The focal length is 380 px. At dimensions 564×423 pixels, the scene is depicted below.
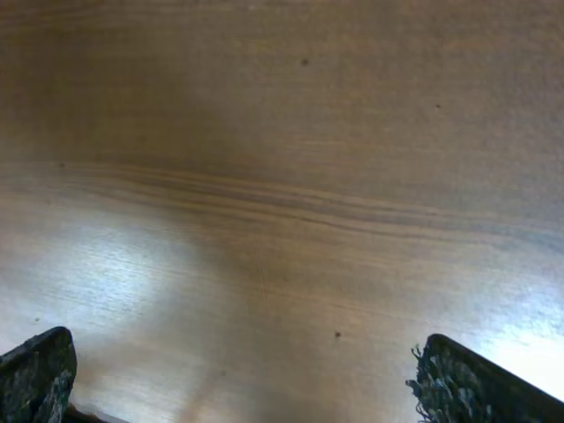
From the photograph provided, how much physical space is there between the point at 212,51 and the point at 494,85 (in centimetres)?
20.7

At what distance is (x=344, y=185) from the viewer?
0.307m

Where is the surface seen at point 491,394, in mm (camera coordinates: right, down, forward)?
(38, 33, 72)

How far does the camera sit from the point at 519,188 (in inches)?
10.72

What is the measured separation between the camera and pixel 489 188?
278 millimetres

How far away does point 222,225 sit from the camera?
0.350 m

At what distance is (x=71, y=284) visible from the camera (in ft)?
1.429

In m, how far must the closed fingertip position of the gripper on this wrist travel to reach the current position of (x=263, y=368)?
0.314

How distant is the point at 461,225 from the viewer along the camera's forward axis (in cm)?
29.0

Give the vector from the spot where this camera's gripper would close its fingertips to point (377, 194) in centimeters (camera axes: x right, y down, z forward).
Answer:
(8.1, -4.8, 20.7)

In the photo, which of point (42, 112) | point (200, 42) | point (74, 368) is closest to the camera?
point (74, 368)

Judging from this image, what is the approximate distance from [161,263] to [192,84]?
0.181 metres

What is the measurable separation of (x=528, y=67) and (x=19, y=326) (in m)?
0.619

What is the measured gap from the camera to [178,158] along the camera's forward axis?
0.344 m

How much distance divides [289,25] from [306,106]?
0.060 m

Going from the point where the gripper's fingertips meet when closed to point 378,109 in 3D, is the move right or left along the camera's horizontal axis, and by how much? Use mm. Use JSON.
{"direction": "right", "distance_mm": 78}

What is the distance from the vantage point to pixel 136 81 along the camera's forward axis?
1.099 feet

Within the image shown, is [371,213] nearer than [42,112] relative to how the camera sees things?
Yes

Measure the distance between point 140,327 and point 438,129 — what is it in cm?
35.9

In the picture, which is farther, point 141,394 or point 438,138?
point 141,394

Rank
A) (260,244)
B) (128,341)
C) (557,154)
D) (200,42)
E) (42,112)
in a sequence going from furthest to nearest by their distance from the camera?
(128,341), (42,112), (260,244), (200,42), (557,154)

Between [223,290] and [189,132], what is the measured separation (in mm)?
155

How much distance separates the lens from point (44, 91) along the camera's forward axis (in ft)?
1.210

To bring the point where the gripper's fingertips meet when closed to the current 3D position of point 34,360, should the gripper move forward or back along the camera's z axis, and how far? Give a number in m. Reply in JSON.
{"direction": "back", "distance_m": 0.021}

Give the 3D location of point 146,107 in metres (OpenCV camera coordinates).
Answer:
(-0.125, -0.095, 0.339)

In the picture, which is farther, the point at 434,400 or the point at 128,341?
the point at 128,341

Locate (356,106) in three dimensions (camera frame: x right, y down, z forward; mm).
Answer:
(55, -78, 287)
